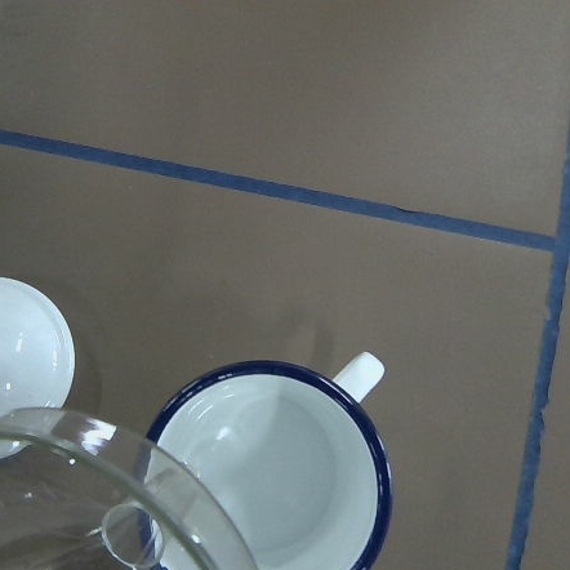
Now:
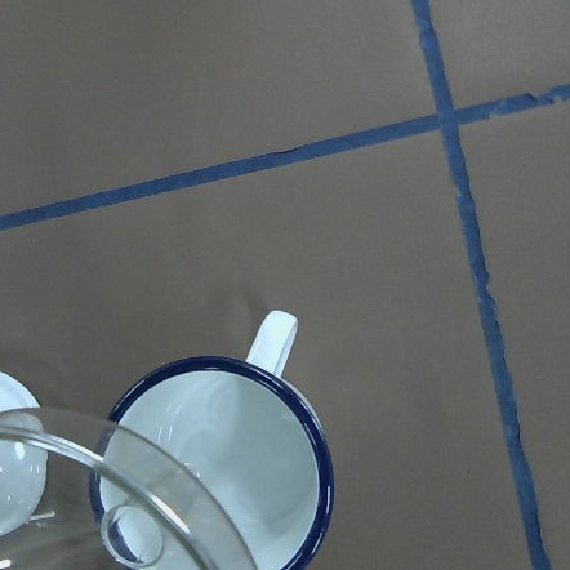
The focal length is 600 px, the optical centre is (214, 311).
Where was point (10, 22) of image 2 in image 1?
out of view
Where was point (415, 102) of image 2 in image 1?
[540, 219]
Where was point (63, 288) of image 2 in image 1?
[140, 244]
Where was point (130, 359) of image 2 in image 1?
[180, 339]
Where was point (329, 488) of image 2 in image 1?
[378, 541]
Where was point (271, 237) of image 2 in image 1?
[362, 282]
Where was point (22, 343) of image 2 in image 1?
[76, 279]
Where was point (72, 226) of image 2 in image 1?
[174, 189]
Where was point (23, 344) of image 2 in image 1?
[76, 281]
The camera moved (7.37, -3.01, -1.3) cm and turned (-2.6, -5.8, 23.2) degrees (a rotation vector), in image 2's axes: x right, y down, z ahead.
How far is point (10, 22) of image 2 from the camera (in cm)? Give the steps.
In image 1: out of view, so can't triangulate
Depth by eye ≈ 41.8 cm
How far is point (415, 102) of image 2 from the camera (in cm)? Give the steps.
In image 1: (540, 219)
Lens distortion: small
With the camera's turn undone = (540, 219) rotated by (2.6, 5.8, -23.2) degrees = (552, 42)
Parallax in x = 552 − 415 = 137 px
Pixels from centre = 552 − 214 = 338 px
Depth = (focal length × move right − pixels from centre × move ahead) / parallax = (600 × 7.37 − 338 × (-1.3)) / 137 = (4422 − (-439.4)) / 137 = 4861.4 / 137 = 35.5 cm
